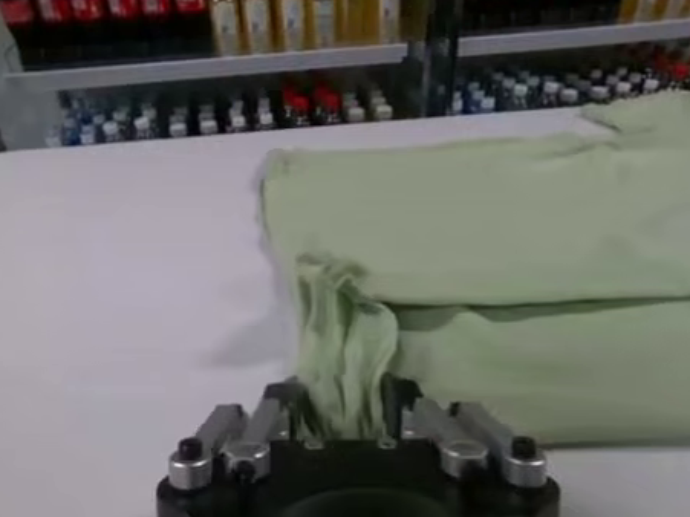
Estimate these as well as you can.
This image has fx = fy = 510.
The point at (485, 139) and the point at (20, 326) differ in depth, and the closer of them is the point at (20, 326).
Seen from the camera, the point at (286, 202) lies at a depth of 394 millimeters.
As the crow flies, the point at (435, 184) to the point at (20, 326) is 315 millimeters.
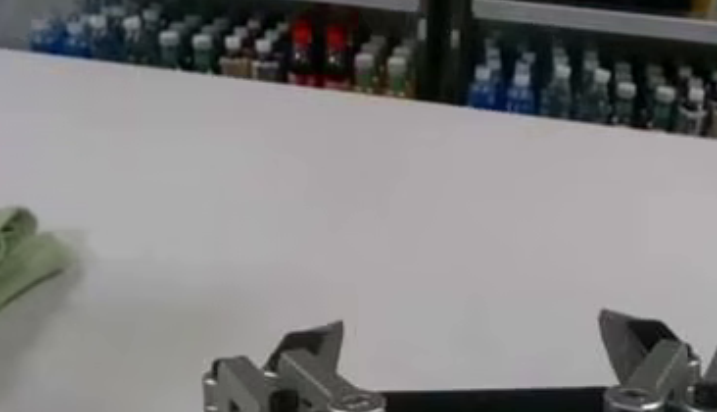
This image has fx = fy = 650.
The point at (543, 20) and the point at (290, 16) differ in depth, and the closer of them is the point at (543, 20).
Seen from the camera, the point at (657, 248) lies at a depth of 441 millimeters.
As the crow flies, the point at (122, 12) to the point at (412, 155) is 1211 millimeters.
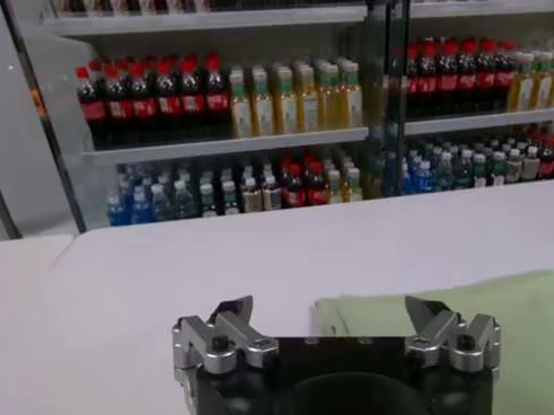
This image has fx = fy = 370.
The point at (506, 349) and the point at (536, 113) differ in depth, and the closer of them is the point at (506, 349).
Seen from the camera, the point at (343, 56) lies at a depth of 1385 millimeters.
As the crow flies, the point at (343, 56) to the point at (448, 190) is 631 millimeters.
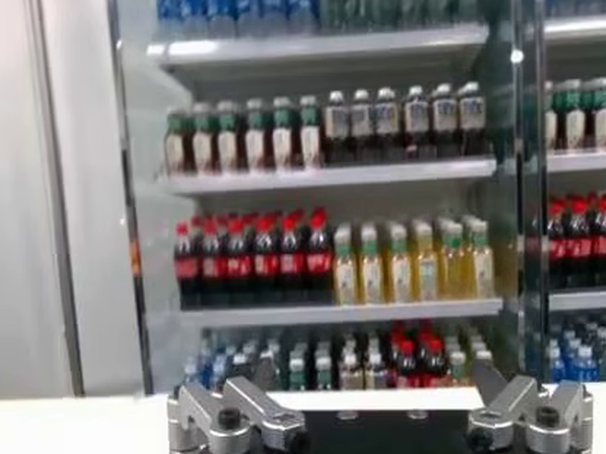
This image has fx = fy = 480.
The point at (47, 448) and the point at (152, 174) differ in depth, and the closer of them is the point at (47, 448).
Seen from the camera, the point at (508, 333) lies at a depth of 1175 millimeters.
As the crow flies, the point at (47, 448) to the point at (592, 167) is 1264 millimeters.
